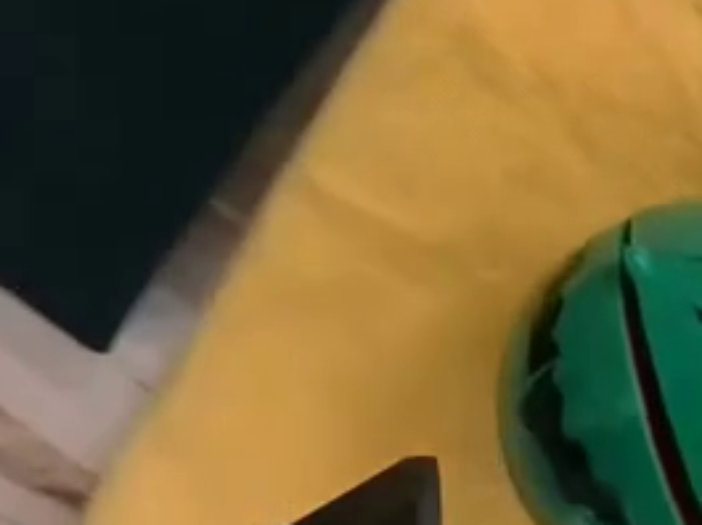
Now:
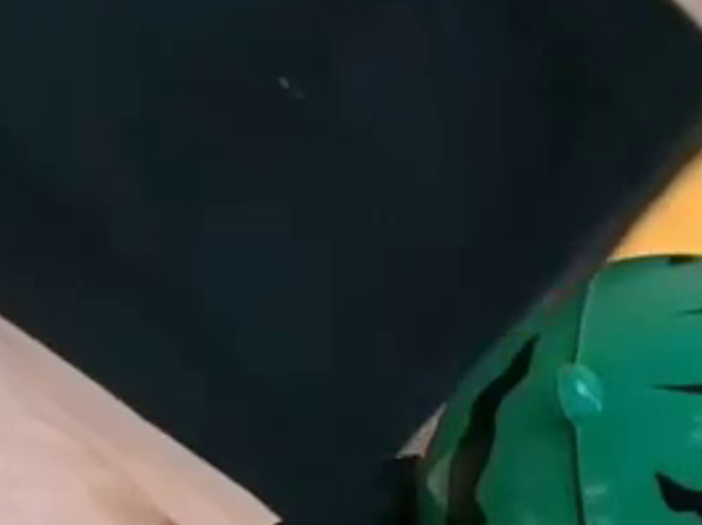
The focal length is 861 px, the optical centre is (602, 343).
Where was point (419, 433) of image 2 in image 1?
[211, 199]
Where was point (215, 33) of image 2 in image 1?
out of view
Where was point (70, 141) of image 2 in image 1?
out of view
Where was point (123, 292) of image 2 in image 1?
out of view
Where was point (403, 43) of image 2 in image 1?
out of view
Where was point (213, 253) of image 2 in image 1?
out of view
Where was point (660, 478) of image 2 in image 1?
moved
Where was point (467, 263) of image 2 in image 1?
out of view
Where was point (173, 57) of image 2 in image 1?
out of view
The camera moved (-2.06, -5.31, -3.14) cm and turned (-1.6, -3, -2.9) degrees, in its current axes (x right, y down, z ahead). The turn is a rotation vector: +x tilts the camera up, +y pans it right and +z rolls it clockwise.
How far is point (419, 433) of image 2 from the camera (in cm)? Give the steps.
Same point in image 1: (211, 199)
Lens distortion: small
Without the rotation = (211, 199) rotated by (1.6, 3, 2.9) degrees = (270, 159)
Parallax in y = 159 − 433 = -274 px
Pixels from centre = 159 − 343 = -184 px
Depth = (focal length × move down − pixels from centre × move ahead) ÷ parallax = (861 × (-5.31) − (-184) × (-3.14)) ÷ (-274) = (-4571.91 − 577.76) ÷ (-274) = -5149.67 ÷ (-274) = 18.8 cm
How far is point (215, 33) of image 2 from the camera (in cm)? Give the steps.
Same point in image 1: out of view, so can't triangulate
Estimated depth ≈ 16.5 cm
